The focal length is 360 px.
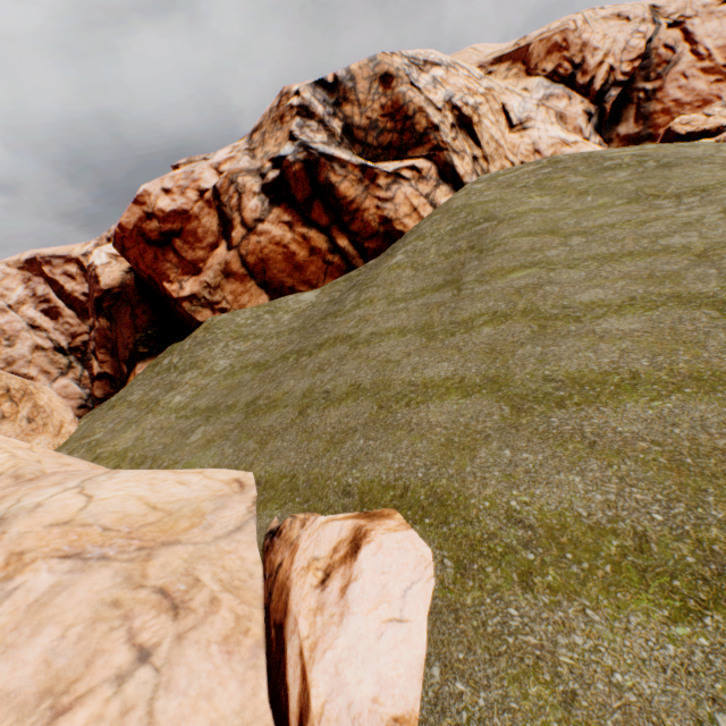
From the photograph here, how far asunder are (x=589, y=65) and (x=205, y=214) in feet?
128

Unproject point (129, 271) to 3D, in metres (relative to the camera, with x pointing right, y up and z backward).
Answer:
(-21.47, 8.41, -33.44)

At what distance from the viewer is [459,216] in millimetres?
19875

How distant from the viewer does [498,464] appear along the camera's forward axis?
5520 mm

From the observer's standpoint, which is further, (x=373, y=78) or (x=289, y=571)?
(x=373, y=78)

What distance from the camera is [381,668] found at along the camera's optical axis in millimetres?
3682

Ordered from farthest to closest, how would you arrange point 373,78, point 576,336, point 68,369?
point 68,369 > point 373,78 > point 576,336

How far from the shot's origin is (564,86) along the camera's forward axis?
36.1 metres

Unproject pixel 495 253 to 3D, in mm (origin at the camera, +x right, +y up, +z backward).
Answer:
(5034, 4170, -13828)

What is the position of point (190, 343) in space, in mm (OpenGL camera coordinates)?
(-11750, 1348, -24656)

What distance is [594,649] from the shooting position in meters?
3.28

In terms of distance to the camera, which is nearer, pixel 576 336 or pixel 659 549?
pixel 659 549

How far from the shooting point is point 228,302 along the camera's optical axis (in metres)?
25.8

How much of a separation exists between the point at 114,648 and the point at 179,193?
29.3 m

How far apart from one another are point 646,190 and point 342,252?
1658cm

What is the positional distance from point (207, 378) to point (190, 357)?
444 centimetres

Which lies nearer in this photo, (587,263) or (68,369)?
(587,263)

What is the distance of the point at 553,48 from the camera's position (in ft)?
117

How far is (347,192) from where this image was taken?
24.0m

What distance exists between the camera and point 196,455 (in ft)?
38.9

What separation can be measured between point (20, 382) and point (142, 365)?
878 centimetres

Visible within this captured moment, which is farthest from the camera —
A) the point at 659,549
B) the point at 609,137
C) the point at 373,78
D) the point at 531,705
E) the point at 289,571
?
the point at 609,137

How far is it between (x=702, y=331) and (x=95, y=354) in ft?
137
